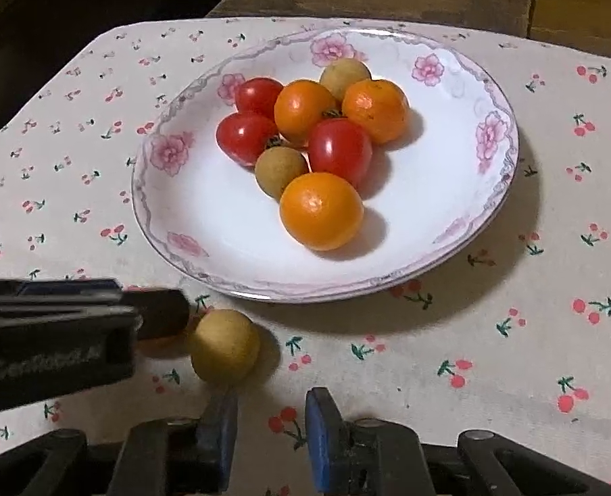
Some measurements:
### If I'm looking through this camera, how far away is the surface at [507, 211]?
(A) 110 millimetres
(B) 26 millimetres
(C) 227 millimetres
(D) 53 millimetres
(C)

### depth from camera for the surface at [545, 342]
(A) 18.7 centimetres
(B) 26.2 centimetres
(A)

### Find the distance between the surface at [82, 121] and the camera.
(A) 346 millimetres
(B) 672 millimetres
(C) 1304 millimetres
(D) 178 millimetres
(A)

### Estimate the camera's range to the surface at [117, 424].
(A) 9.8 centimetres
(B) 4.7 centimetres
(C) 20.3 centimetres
(C)

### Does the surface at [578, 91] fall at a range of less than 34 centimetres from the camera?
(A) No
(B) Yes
(B)

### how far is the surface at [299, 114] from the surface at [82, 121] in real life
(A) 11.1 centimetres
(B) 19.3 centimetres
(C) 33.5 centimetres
(B)

